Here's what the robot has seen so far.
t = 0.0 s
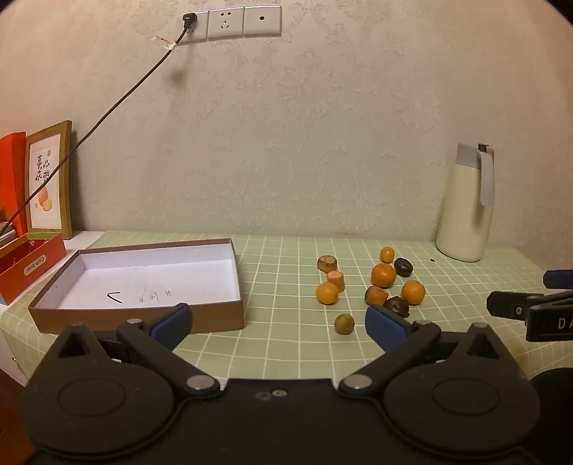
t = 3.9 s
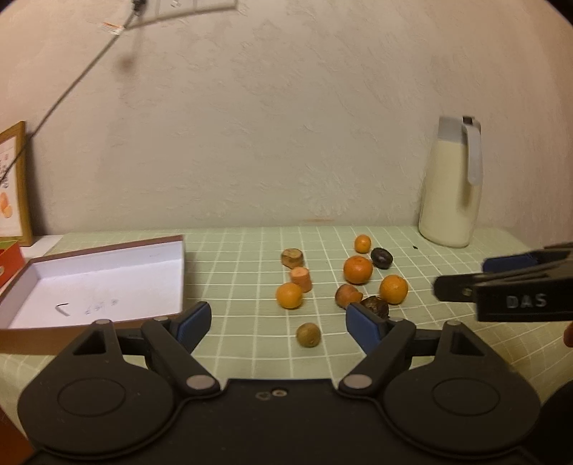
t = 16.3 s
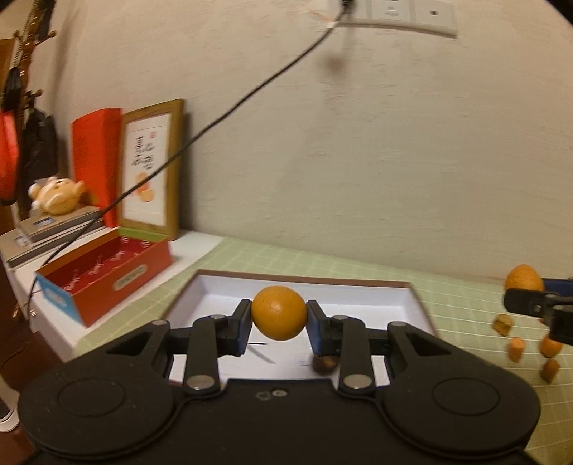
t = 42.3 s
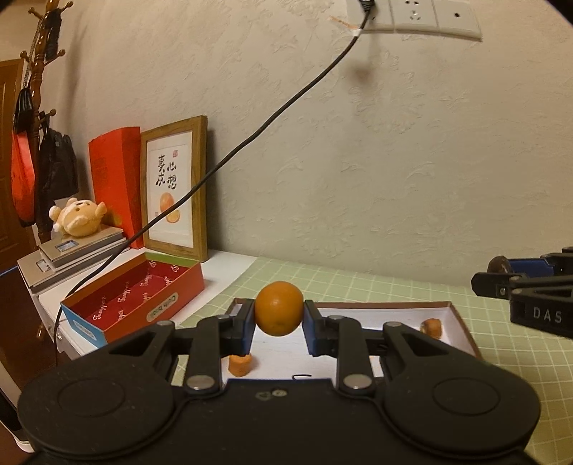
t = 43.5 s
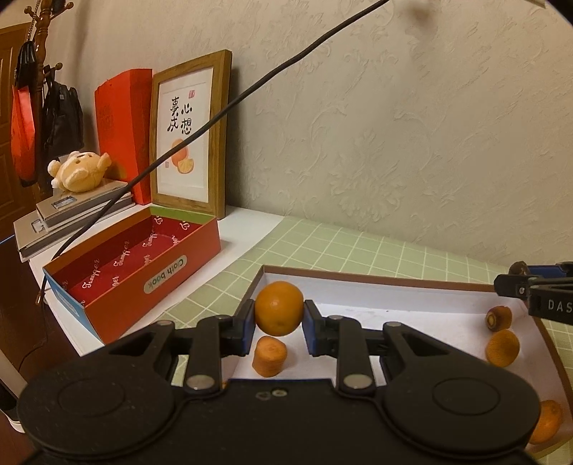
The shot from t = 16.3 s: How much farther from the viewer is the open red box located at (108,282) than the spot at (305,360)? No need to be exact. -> 0.06m behind.
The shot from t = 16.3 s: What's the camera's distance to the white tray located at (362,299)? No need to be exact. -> The camera is 0.39m from the white tray located at (362,299).
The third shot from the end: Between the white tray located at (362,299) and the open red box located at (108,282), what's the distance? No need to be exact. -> I get 0.40m.
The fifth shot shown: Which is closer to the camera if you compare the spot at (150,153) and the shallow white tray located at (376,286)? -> The shallow white tray located at (376,286).
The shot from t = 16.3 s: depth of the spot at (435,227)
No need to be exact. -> Its depth is about 0.48m.
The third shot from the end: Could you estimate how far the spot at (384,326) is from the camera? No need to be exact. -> Maybe 0.35m.
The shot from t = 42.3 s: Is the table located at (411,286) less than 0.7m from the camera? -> yes
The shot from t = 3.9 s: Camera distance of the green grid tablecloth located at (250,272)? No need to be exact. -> It's roughly 0.42m from the lens.
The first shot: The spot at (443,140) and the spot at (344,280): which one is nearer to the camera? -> The spot at (344,280), it seems.
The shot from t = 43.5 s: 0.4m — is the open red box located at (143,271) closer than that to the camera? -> yes
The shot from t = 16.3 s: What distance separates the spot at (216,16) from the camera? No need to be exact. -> It's about 0.47m away.
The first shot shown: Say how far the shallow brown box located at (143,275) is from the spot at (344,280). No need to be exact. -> Roughly 0.37m.
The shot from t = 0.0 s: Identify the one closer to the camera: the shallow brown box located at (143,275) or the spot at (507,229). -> Pretty sure it's the shallow brown box located at (143,275).
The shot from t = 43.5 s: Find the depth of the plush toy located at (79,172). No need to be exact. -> I'd say 0.54m.
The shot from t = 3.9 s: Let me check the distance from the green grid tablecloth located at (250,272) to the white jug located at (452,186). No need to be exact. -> Straight line: 0.42m.
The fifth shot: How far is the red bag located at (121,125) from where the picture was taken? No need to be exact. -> It's about 0.57m away.
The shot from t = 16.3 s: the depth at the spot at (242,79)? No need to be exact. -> Roughly 0.52m.
